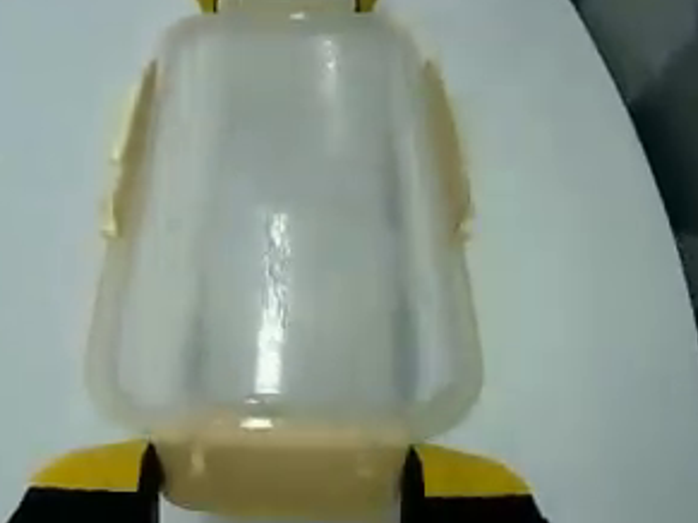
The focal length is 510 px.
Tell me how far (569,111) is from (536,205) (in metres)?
0.090

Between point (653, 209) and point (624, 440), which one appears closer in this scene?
point (624, 440)

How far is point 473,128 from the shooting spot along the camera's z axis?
1.045ft

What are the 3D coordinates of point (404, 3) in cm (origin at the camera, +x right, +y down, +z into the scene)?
(5.0, -20.8, 37.5)

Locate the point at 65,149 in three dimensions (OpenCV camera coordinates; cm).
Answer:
(-19.5, -7.5, 30.6)

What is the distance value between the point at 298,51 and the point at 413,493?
17.1 cm

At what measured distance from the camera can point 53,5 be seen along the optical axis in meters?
0.383

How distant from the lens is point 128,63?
34.2 cm

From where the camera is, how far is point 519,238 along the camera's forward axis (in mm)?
285

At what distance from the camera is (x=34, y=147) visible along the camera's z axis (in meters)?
0.307

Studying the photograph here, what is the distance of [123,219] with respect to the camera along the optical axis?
0.148 meters

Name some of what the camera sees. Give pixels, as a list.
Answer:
- clear plastic container [279, 219]

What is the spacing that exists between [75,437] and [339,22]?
0.242m

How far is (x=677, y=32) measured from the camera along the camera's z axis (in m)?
0.325

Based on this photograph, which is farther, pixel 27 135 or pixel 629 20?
pixel 629 20

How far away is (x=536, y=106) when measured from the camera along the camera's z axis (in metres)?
0.329

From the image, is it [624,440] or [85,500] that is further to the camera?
[624,440]

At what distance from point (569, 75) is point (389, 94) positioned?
23.0cm
